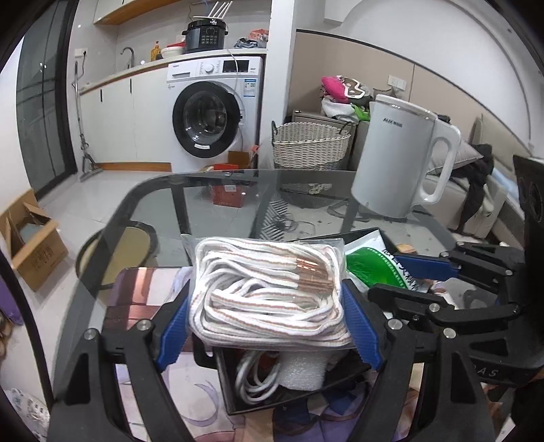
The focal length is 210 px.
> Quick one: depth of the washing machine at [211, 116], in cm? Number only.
119.1
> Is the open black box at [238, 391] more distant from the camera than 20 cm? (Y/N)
N
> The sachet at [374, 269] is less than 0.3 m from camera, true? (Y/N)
Y
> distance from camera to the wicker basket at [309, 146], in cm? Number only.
92.2
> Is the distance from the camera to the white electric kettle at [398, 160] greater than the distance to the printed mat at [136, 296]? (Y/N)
Y
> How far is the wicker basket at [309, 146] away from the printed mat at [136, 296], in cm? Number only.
92.3
